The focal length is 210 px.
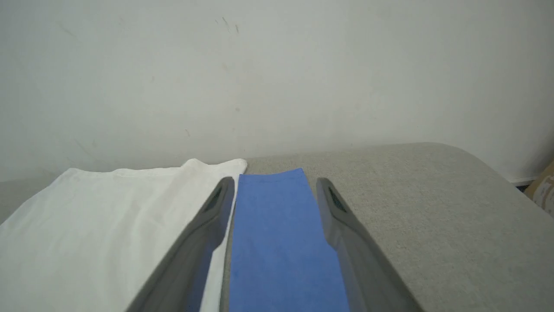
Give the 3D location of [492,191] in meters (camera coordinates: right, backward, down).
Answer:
(0.307, -0.294, 0.027)

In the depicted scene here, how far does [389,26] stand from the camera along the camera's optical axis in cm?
40.1

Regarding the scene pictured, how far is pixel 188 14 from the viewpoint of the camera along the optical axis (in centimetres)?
37.1

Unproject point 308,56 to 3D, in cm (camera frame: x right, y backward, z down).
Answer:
(6.1, -42.6, -23.2)

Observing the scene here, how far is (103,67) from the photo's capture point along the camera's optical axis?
0.407 metres

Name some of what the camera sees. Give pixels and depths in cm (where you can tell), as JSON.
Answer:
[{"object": "blue sleeve", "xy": [277, 243], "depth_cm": 24.2}, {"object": "brown box", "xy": [546, 186]}]

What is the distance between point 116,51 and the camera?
392 millimetres

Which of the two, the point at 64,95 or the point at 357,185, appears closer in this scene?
the point at 357,185

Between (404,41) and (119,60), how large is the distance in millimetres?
562

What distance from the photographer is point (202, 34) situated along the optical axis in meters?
0.392

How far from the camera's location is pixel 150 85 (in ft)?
1.428

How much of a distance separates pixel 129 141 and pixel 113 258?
0.368 meters

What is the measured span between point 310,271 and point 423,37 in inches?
19.48

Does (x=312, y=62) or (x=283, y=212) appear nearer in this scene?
(x=283, y=212)

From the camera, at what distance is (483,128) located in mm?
547

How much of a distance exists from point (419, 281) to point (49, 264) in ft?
1.298

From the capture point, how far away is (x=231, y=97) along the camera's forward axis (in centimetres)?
46.5

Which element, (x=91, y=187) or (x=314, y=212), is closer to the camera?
(x=314, y=212)
